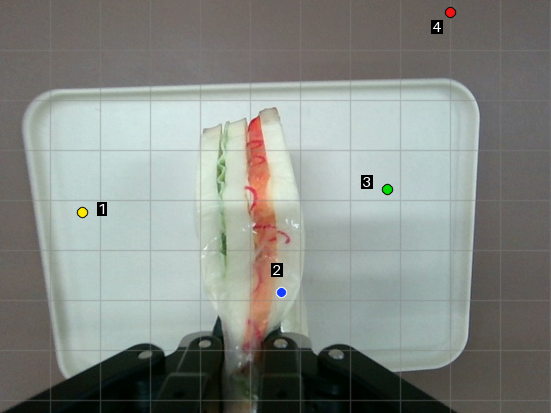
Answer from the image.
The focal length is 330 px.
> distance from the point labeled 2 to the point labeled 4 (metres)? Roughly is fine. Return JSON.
{"result_m": 0.29}
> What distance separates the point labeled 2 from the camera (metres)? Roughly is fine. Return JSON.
{"result_m": 0.13}
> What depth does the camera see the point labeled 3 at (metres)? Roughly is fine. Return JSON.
{"result_m": 0.30}
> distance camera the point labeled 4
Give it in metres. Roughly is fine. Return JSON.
{"result_m": 0.28}
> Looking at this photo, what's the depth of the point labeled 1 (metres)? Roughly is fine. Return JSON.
{"result_m": 0.29}
